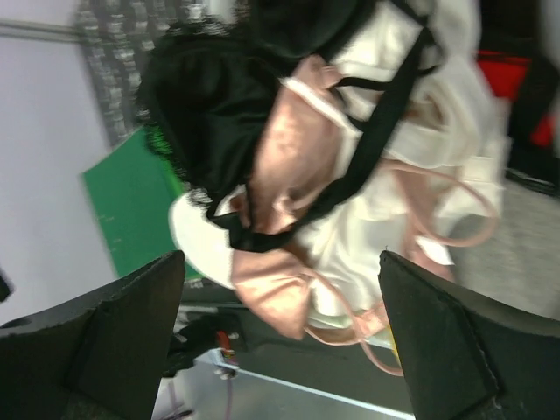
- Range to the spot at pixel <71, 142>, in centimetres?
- 84.1 centimeters
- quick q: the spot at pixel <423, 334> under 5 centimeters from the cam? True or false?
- false
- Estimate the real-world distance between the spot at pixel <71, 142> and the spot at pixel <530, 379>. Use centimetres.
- 98.9 centimeters
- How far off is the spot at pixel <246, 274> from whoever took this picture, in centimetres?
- 27.3 centimeters
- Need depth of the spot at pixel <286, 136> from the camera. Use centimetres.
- 27.4 centimeters
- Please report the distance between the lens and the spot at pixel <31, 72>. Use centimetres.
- 80.6 centimeters
